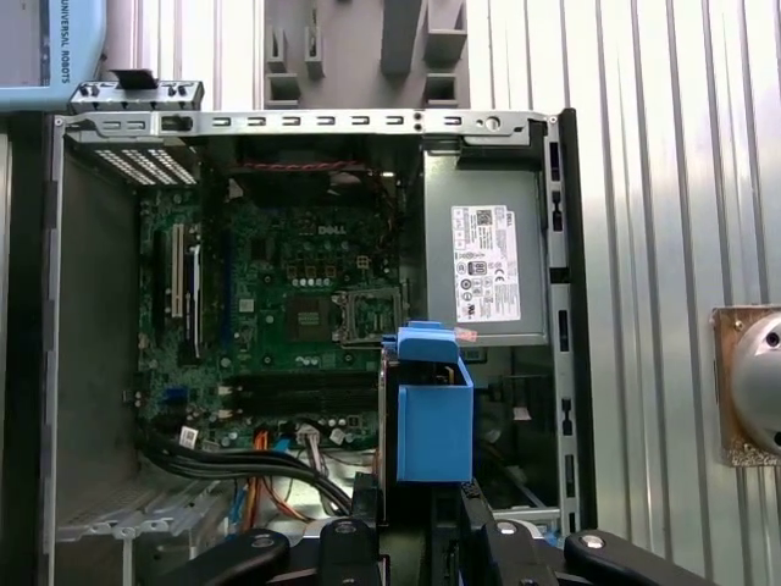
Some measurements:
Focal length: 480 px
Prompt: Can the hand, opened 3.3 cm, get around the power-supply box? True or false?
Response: False

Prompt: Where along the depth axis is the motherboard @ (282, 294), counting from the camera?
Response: 45.2 cm

